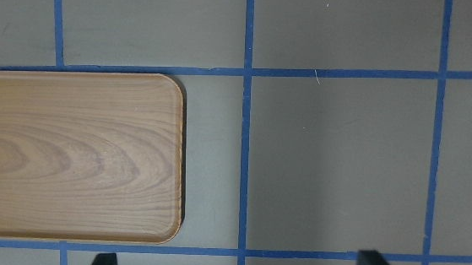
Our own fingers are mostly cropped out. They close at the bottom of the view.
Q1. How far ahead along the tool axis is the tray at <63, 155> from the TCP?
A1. To be level with the tray at <63, 155>, the gripper must still advance 35.7 cm.

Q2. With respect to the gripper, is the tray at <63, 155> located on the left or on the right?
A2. In the photo, the tray at <63, 155> is found to the left of the gripper.

